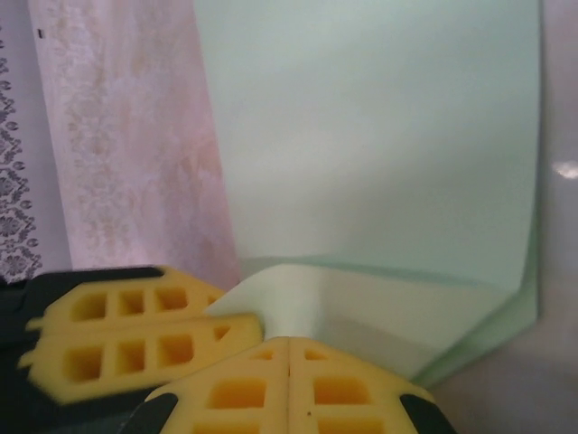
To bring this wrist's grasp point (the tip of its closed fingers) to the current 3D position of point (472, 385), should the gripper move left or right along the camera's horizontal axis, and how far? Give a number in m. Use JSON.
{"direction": "right", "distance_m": 0.034}

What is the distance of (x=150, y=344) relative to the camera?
93 millimetres

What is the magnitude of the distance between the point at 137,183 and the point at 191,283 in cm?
12.4

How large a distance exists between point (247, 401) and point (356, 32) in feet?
0.27

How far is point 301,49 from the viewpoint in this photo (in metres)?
0.09

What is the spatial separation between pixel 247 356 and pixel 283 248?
0.119 ft

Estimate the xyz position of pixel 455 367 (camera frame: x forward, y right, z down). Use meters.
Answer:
(0.068, 0.032, 0.028)

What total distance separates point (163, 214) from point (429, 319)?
15.1 centimetres

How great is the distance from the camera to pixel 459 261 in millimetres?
65

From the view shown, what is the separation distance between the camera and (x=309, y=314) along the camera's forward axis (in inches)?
3.77

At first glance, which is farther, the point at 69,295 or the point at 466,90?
the point at 69,295

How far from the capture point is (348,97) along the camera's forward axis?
80 millimetres

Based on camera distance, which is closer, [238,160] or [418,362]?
[418,362]

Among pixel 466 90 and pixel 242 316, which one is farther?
pixel 242 316

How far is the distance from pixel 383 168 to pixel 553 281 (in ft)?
0.12

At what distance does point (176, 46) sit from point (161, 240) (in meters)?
0.10

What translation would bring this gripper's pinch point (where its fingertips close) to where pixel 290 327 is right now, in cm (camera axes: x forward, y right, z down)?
(0.6, 0.0, -0.5)

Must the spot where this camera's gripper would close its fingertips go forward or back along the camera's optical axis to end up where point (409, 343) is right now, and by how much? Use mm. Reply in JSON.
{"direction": "back", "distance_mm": 19}

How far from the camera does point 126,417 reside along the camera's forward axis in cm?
8.2

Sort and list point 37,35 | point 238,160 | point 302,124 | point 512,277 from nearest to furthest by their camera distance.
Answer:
point 512,277 < point 302,124 < point 238,160 < point 37,35

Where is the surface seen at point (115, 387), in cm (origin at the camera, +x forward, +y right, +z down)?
(8.4, -4.2, 4.0)

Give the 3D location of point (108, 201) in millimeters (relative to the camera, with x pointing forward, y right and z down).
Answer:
(277, -141, -15)

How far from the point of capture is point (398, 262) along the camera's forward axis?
0.245ft

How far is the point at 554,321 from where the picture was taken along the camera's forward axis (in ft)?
0.18

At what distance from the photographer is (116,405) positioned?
82mm

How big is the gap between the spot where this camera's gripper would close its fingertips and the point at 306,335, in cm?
0.7

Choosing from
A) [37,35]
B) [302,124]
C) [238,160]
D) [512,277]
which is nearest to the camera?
[512,277]
